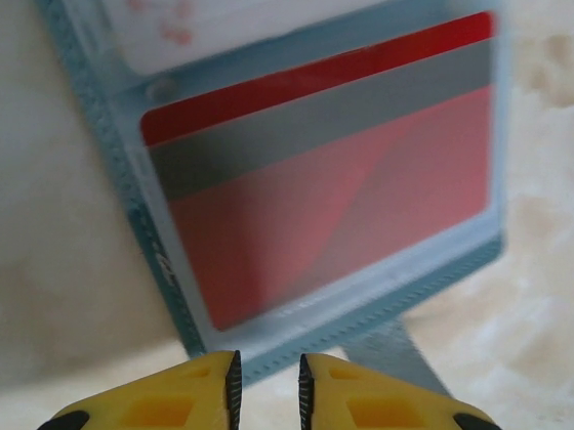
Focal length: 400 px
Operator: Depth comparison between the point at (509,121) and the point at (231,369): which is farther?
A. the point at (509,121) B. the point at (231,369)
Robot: A
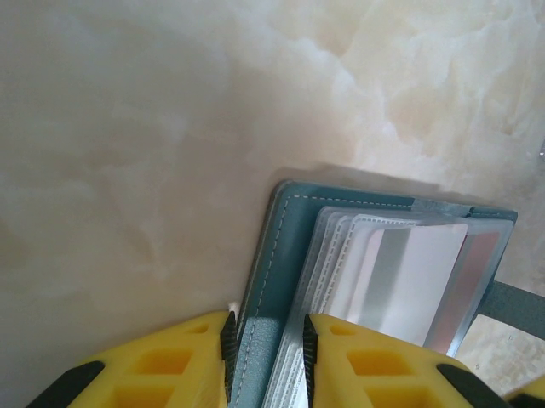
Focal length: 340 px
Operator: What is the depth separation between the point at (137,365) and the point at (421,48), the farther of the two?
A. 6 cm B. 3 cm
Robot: B
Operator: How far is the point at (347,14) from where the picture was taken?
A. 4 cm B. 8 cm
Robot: B
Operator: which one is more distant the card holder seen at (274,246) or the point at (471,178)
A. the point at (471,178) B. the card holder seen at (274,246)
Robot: A
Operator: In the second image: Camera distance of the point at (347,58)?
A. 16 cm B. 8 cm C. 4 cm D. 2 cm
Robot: B
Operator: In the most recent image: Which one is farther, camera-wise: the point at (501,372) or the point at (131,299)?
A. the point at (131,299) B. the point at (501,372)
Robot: B
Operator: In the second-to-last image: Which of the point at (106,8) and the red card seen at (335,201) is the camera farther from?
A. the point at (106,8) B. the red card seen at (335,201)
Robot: B
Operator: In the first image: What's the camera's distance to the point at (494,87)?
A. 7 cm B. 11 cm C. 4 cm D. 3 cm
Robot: B
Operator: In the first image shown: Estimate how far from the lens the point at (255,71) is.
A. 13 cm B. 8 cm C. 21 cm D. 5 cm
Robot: B
